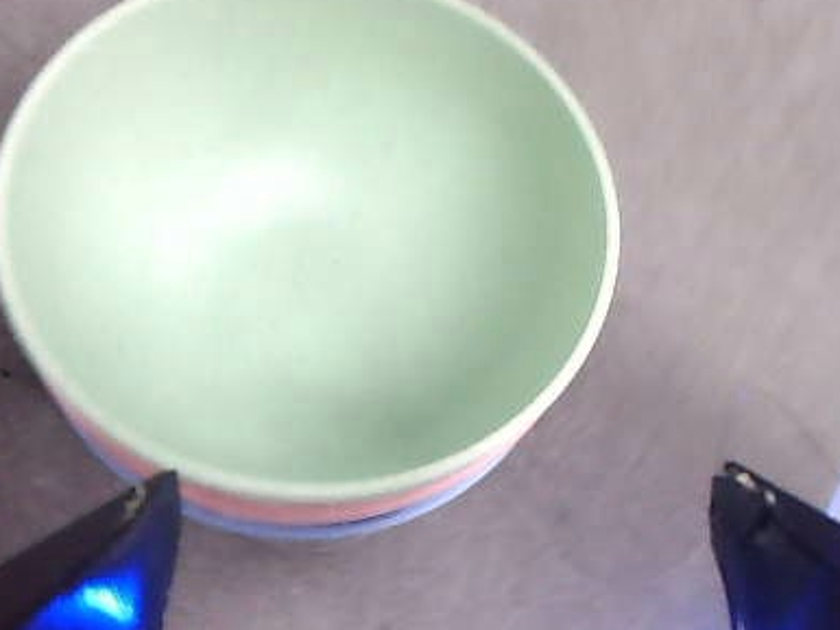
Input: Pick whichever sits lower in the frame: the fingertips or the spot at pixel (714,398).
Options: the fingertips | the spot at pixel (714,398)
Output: the fingertips
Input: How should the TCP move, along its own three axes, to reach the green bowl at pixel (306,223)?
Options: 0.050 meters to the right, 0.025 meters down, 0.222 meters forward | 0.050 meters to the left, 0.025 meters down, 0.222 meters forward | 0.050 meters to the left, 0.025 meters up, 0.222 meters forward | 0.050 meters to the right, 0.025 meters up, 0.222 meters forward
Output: 0.050 meters to the left, 0.025 meters down, 0.222 meters forward
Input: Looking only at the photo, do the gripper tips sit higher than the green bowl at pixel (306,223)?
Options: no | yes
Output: no
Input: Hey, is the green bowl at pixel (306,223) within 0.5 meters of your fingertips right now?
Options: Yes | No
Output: Yes
